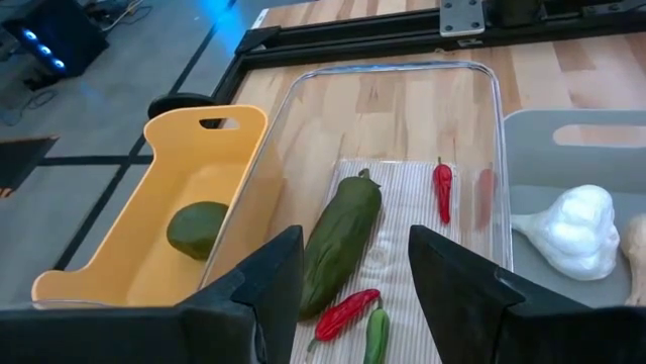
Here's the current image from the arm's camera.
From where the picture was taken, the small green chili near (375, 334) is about 22 cm away.
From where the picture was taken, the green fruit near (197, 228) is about 28 cm away.
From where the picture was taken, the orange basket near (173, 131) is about 34 cm away.
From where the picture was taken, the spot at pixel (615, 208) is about 24 cm away.
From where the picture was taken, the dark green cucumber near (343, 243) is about 25 cm away.
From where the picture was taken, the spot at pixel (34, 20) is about 244 cm away.
